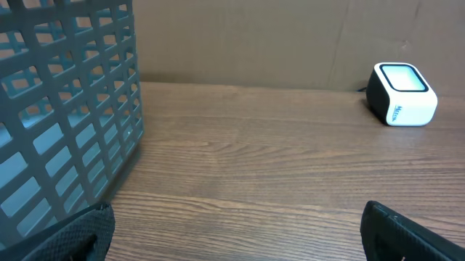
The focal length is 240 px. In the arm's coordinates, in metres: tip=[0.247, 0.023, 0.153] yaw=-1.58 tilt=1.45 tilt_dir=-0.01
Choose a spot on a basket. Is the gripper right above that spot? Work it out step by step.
Basket: pixel (71, 124)
Spot straight below the gripper: below the image
Gap right in the image ≈ -0.144 m
Gap up in the image ≈ 0.118 m
Image right, in the arm's axes = (cos(yaw), sin(yaw)) = (cos(-1.58), sin(-1.58)) = (-0.009, -1.000)
Image up, in the arm's axes = (-sin(yaw), cos(yaw)) = (1.000, -0.009)
Move = gap right * image right + gap up * image up = -0.144 * (-0.009, -1.000) + 0.118 * (1.000, -0.009) = (0.119, 0.143) m
Target = tip + move = (0.247, 0.023) + (0.119, 0.143) = (0.366, 0.166) m
Length of the move = sqrt(0.119^2 + 0.143^2) = 0.186 m
Lined up (within 0.02 m)? 0.186 >= 0.02, so no
